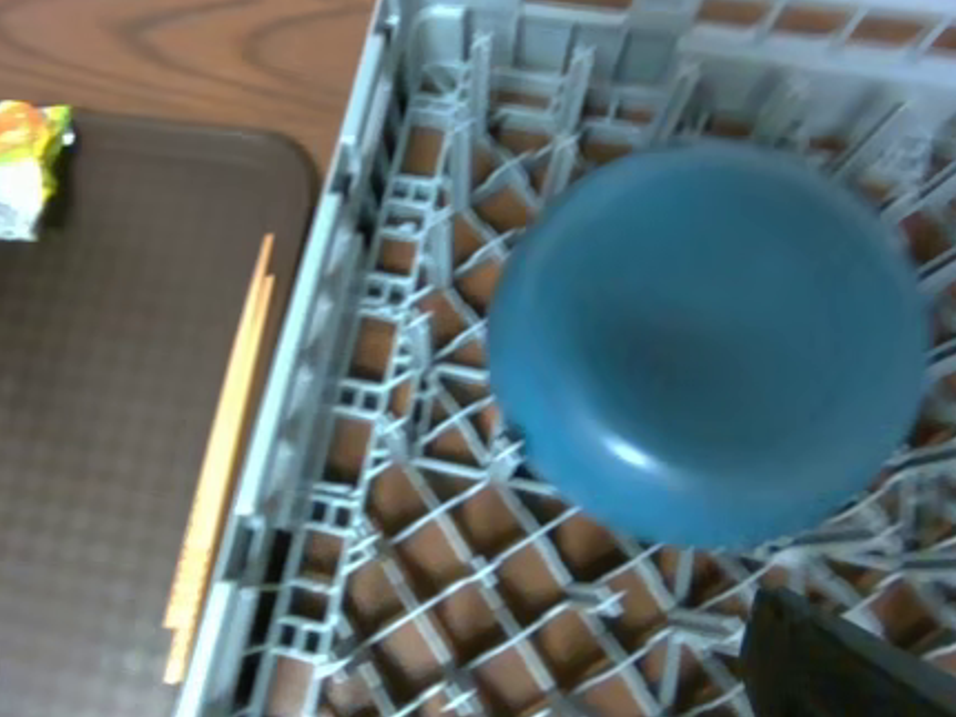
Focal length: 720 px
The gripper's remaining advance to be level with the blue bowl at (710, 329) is 21.6 cm.
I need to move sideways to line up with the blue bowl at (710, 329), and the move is 14.0 cm to the right.
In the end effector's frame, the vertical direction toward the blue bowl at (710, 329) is down.
